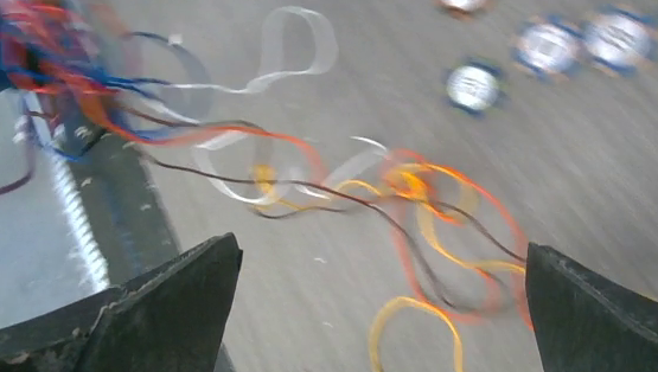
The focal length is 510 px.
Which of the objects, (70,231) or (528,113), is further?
(70,231)

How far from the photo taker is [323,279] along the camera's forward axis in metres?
0.40

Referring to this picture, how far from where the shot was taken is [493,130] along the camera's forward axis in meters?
0.33

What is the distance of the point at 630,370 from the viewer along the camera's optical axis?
0.262 ft

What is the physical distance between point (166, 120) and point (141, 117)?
0.126 ft

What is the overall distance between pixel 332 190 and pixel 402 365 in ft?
0.46

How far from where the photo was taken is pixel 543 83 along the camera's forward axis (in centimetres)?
31.2

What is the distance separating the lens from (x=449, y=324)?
1.104 feet

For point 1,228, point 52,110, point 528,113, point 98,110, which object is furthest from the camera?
point 1,228

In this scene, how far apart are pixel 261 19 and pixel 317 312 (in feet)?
0.83

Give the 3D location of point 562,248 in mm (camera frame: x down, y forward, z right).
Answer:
(38, 298, 143)

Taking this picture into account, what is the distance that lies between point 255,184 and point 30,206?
13.84 inches

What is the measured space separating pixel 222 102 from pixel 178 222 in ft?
0.39

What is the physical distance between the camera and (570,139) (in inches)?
11.81

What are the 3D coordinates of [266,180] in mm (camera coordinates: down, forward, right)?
(-4, 440, -51)

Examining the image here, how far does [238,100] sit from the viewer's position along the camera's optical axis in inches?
18.29

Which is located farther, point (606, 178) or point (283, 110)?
point (283, 110)

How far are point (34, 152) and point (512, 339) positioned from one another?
58.5 centimetres

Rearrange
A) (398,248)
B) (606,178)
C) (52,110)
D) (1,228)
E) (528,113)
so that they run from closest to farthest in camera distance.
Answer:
(606,178), (528,113), (398,248), (52,110), (1,228)

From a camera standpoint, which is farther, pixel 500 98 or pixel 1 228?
pixel 1 228

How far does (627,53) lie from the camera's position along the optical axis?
0.28 m

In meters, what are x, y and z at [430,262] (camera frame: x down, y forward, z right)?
(0.053, 0.348, 0.071)

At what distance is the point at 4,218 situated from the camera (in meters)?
0.68
